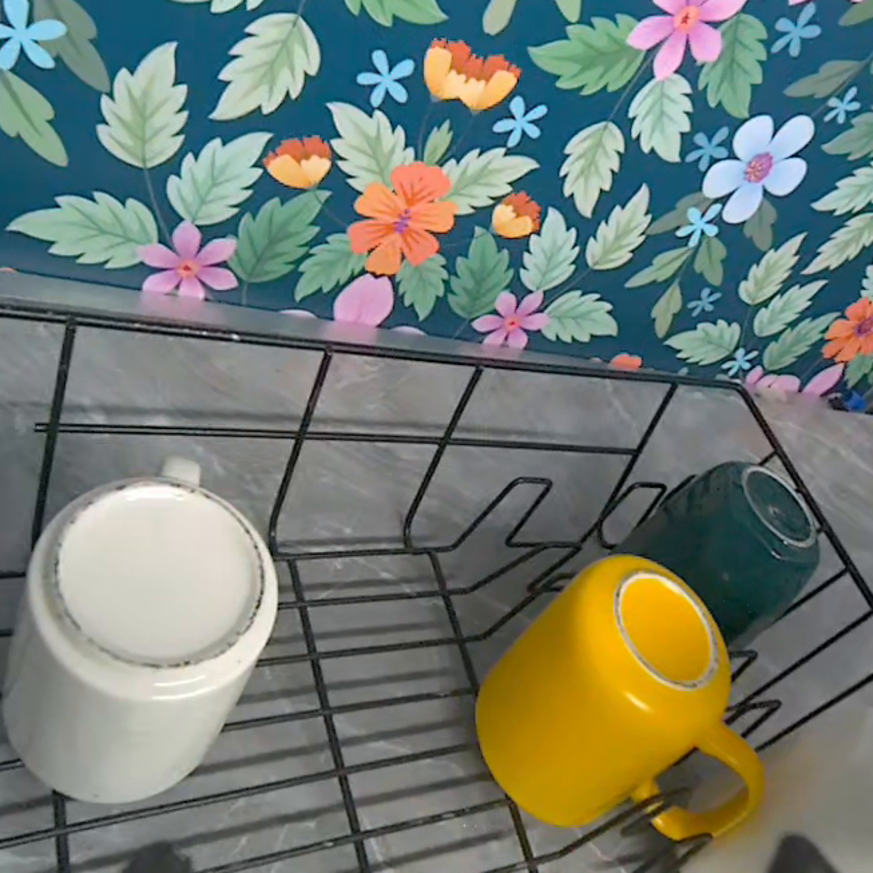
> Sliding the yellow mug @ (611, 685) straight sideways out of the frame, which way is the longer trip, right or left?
Left
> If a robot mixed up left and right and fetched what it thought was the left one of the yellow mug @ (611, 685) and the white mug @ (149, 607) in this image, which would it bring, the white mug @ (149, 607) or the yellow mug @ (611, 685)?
The yellow mug
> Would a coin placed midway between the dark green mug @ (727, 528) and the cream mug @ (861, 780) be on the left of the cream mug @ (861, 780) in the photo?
Yes
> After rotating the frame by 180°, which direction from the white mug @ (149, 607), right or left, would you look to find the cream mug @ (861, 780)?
Left
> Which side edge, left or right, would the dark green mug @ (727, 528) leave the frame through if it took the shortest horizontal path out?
Right
